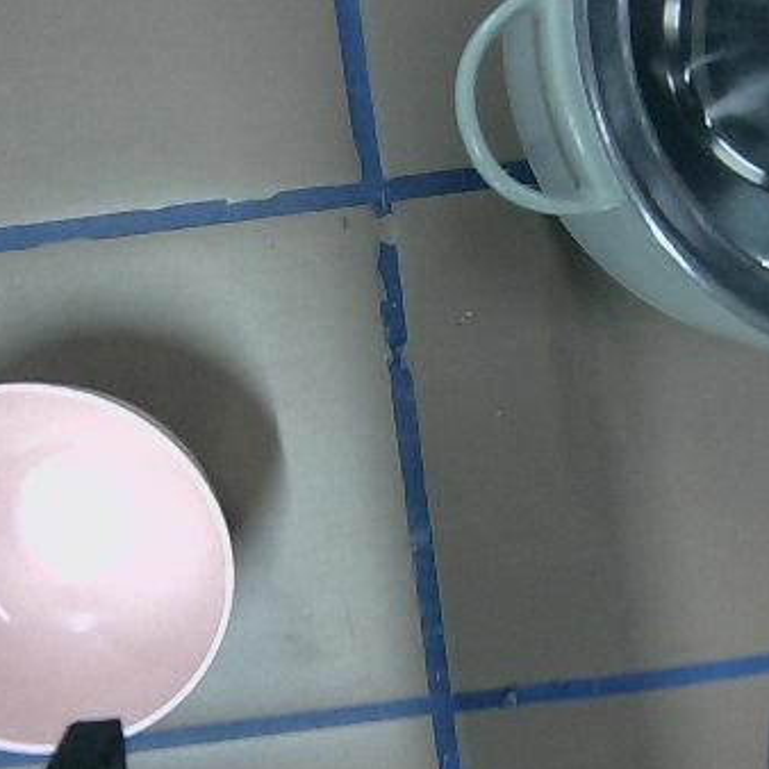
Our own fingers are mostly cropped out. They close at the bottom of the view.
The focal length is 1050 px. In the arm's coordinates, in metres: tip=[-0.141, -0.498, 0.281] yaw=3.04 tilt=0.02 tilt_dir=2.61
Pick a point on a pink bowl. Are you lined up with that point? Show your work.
Pink bowl: at (37, 542)
Spot straight below the gripper: (378, 413)
Offset right in the picture ≈ -0.150 m
Offset up in the picture ≈ -0.054 m
Picture right, in the arm's axes = (cos(yaw), sin(yaw)) = (cos(3.04), sin(3.04)) = (-0.995, 0.101)
Picture up, in the arm's axes = (-sin(yaw), cos(yaw)) = (-0.101, -0.995)
Move = offset right · picture right + offset up · picture up = -0.150 · (-0.995, 0.101) + (-0.054) · (-0.101, -0.995) = (0.155, 0.039) m
Target = tip + move = (-0.141, -0.498) + (0.155, 0.039) = (0.014, -0.459) m
Distance to move = √(0.155² + 0.039²) = 0.160 m
Lined up (within 0.02 m)? 0.160 ≥ 0.02, so no
